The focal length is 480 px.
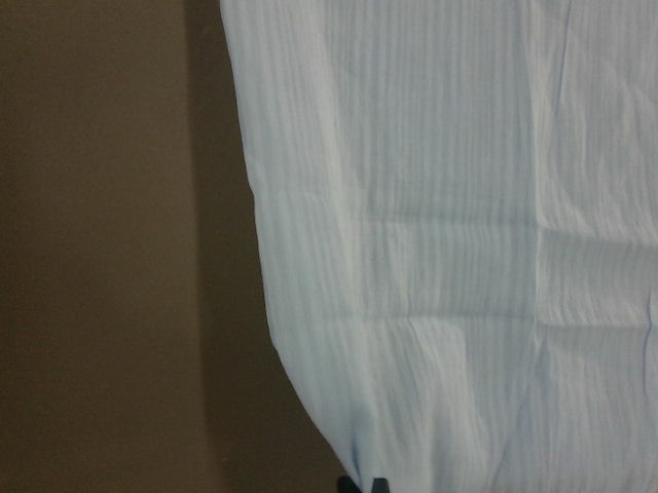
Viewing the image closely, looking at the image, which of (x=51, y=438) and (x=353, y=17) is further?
(x=353, y=17)

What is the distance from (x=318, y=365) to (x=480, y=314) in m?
0.083

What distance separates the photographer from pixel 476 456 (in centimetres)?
20.7

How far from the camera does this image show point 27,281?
0.188m

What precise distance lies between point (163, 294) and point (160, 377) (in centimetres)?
3.4

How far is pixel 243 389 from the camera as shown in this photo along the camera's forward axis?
197mm

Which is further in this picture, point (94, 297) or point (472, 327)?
point (472, 327)

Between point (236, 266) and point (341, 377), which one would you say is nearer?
point (341, 377)

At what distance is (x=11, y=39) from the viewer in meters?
0.192

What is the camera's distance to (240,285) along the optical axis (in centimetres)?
20.0

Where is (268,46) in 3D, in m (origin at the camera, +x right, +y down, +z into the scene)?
(-0.026, -0.086, 0.202)

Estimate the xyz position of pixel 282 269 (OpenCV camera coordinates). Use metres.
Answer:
(-0.018, 0.008, 0.187)

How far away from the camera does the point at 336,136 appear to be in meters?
0.208

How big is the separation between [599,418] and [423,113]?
0.532ft

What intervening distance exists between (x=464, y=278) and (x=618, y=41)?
143 mm

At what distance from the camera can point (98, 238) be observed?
0.632 feet

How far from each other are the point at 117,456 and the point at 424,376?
128 mm

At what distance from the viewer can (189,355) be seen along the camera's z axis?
7.68 inches

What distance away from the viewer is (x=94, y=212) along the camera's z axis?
0.193 m

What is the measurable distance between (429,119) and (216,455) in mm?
171

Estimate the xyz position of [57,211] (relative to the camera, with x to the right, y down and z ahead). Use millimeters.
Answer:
(-109, -15, 191)
